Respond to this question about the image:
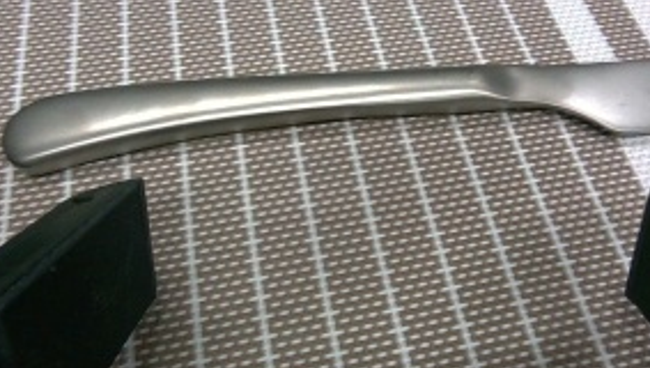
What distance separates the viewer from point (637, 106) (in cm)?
11.6

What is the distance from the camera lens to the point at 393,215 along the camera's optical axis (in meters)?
0.108

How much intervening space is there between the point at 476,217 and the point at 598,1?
0.080m

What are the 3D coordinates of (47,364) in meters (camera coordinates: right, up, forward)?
(-0.034, -0.022, 0.062)

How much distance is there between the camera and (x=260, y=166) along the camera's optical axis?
0.373 ft

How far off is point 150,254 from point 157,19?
0.074m

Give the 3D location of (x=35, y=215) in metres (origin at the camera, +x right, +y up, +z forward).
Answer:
(-0.062, -0.007, 0.109)

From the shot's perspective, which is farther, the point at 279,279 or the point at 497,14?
the point at 497,14

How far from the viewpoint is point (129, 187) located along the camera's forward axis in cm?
8.1

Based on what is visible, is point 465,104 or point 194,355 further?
point 465,104

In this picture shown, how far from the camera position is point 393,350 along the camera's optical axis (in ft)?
0.313

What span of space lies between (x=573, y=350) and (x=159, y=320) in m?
0.081

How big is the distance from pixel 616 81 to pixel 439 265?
0.065 metres

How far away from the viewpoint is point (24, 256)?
6.4 cm

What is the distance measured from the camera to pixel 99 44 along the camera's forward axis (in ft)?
0.426

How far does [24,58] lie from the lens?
0.128 meters

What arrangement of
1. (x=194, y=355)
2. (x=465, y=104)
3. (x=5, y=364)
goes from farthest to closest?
1. (x=465, y=104)
2. (x=194, y=355)
3. (x=5, y=364)

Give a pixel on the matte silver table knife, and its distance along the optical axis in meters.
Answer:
(341,104), 0.115 meters
